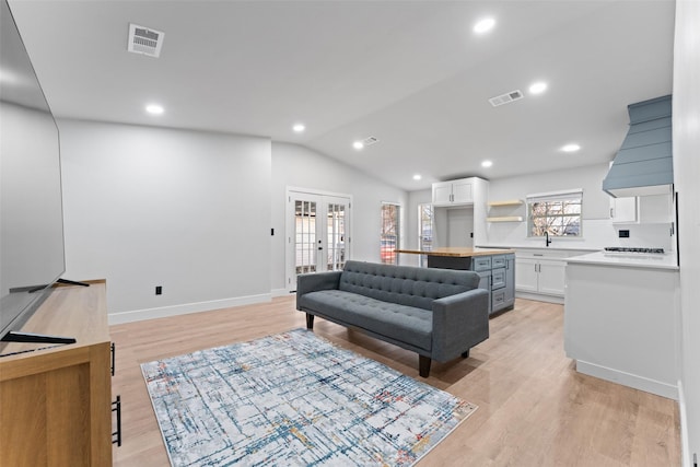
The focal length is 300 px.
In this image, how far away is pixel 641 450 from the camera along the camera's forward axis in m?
1.64

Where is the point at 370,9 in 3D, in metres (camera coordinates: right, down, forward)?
(0.16, -1.77, 2.37)

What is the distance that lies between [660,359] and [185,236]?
5.25m

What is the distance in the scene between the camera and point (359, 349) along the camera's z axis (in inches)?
118

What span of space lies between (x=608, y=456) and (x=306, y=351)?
224 cm

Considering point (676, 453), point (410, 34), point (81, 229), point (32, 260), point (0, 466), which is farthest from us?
point (81, 229)

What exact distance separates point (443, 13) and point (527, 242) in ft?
15.4

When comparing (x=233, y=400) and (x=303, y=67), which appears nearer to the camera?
(x=233, y=400)

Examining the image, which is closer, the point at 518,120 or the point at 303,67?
the point at 303,67

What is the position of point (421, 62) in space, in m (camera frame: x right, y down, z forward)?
(0.76, -1.81, 3.18)

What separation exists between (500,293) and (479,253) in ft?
2.83

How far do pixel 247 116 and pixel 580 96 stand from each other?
165 inches

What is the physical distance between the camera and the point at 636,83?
10.5 ft

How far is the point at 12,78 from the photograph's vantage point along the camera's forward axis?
1040mm

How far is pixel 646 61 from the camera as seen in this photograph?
2.91m

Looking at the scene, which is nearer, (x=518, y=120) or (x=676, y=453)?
(x=676, y=453)

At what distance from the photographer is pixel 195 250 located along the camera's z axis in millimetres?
4477

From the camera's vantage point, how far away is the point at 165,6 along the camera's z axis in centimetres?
216

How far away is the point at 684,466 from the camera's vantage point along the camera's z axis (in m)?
1.47

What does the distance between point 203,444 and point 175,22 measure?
2939 mm

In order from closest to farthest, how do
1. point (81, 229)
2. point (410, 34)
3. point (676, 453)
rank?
point (676, 453) < point (410, 34) < point (81, 229)

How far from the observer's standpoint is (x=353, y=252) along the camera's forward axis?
682 centimetres

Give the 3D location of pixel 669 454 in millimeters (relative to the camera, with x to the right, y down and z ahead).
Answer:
(1710, 1181, 1604)
